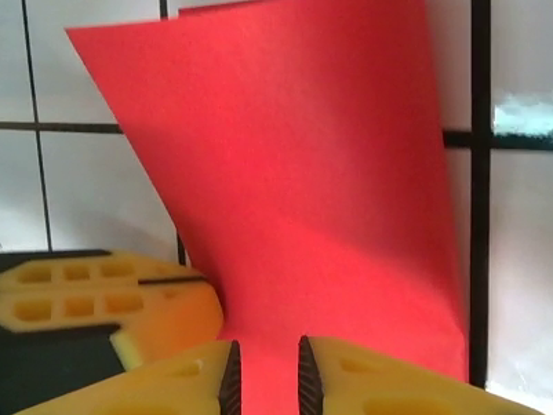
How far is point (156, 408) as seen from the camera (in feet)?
0.233

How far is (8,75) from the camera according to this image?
0.250 metres

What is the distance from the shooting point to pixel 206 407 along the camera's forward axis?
0.068 m

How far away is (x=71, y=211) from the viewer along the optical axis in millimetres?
232

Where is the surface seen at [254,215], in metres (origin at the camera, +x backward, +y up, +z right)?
(-0.149, -0.002, -0.006)

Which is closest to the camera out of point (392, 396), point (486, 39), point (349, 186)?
point (392, 396)

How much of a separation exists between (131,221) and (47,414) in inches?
5.40

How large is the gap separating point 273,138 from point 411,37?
0.136ft

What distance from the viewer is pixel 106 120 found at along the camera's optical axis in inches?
7.86

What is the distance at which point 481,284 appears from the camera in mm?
115

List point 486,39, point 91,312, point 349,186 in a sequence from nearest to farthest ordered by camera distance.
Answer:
point 486,39
point 349,186
point 91,312

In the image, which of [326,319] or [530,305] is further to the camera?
[326,319]

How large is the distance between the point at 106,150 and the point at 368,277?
11.8cm

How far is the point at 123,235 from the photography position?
206 millimetres

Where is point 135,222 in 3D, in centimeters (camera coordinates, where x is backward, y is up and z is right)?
(-19.9, -0.5, -5.2)

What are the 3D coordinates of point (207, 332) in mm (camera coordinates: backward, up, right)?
(-163, -37, -20)

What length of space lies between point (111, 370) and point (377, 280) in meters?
0.069

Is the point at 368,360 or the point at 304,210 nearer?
the point at 368,360

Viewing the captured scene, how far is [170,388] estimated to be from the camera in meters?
0.073

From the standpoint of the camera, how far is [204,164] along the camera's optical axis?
152mm

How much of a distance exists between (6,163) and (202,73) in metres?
0.181
